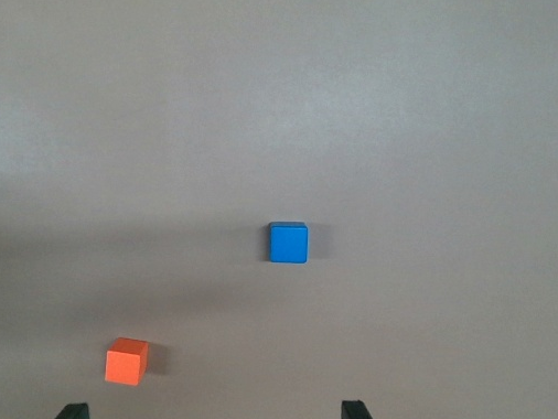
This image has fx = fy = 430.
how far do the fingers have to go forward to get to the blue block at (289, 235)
Along where the gripper points, the separation between its tips and the blue block at (289, 235) is 41.5 cm.
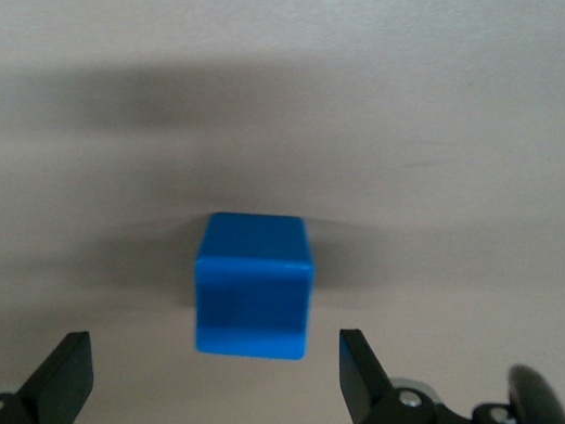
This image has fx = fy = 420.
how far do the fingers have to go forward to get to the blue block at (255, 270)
Along where the gripper points, the separation between its tips and the blue block at (255, 270) is 1.3 cm.
